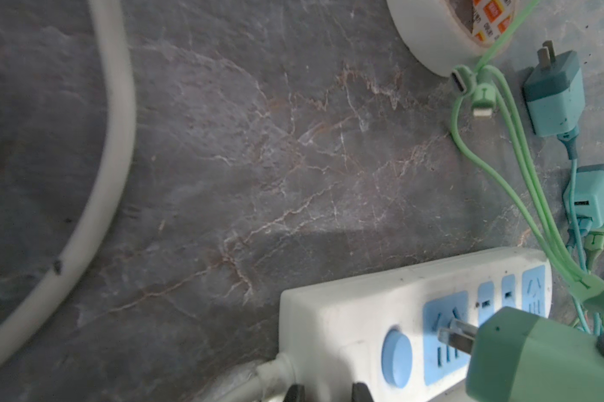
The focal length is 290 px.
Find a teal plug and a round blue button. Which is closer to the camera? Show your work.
Teal plug: at (553, 88), depth ~ 21.1 cm
Round blue button: at (395, 356), depth ~ 10.7 cm
Comparison: 10.7 < 21.1
Closer to the camera: round blue button
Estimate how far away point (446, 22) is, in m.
0.133
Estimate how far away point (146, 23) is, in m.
0.086
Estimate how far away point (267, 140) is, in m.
0.109
